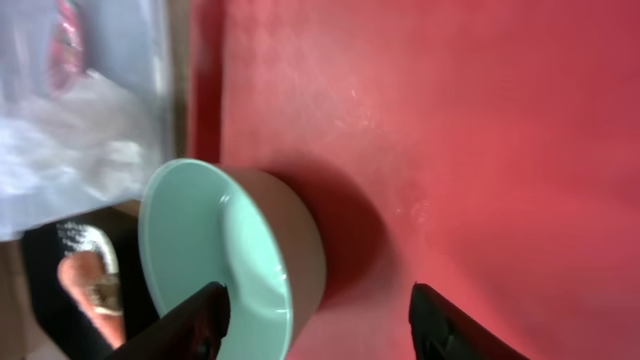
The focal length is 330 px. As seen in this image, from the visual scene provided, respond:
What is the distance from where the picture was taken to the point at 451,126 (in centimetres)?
13.4

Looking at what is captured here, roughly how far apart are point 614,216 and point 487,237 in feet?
0.13

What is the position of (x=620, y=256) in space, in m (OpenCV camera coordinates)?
(0.103, 0.026, 0.111)

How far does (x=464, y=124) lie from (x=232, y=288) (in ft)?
0.59

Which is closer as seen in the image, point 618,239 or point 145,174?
point 618,239

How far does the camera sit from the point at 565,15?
0.356ft

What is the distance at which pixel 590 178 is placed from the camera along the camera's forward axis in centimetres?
11.2

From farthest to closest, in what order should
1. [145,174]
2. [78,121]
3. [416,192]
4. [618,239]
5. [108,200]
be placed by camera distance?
[145,174] > [108,200] > [78,121] > [416,192] > [618,239]

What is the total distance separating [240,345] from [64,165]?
0.494ft

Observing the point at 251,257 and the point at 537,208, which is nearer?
the point at 537,208

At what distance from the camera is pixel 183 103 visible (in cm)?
23.5

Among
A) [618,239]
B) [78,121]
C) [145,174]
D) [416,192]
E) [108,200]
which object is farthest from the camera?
[145,174]

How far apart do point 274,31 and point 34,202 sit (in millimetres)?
163

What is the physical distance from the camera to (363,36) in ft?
0.49

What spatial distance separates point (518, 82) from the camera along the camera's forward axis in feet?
0.39

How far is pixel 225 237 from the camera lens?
8.81 inches

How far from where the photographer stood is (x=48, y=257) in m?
0.42

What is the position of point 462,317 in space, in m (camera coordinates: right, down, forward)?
(0.031, 0.030, 0.070)

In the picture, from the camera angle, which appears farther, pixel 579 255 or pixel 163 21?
pixel 163 21

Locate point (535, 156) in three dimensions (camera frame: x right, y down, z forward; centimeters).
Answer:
(8.0, -0.9, 12.0)

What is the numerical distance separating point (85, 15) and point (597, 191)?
14.57 inches

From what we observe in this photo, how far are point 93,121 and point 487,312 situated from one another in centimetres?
23.9

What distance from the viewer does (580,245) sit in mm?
116
